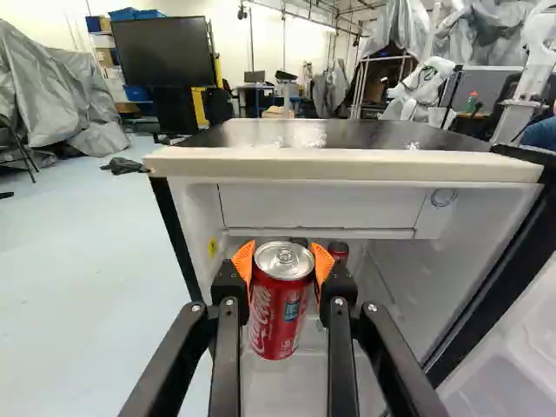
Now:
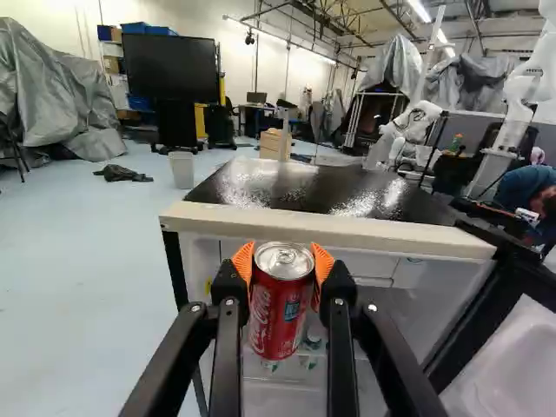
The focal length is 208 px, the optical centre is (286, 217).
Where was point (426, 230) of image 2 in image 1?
[457, 156]
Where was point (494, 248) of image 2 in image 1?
[541, 168]
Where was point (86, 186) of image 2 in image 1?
[93, 180]
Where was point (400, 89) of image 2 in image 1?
[408, 51]
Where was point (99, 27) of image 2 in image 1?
[87, 18]
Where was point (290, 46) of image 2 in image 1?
[285, 16]
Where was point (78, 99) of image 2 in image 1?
[76, 95]
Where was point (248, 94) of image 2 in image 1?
[246, 74]
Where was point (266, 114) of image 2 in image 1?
[266, 93]
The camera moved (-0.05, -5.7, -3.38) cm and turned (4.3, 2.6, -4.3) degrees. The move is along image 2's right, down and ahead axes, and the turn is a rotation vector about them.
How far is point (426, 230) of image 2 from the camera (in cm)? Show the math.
Match in image 1: (457, 156)
Lens distortion: small
Corrected for the turn = (457, 156) rotated by (-4.3, -2.6, 4.3) degrees = (442, 186)
Parallax in y = 186 - 230 = -44 px
Pixels from centre = 186 - 217 = -31 px
Depth = (focal length * move down - pixels from centre * move ahead) / parallax = (208 * (-5.7) - (-31) * (-3.38)) / (-44) = (-1185.6 - 104.78) / (-44) = -1290.38 / (-44) = 29.3 cm
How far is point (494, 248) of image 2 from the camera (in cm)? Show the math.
Match in image 1: (541, 168)
Lens distortion: too large to triangulate
Depth ~ 26.6 cm
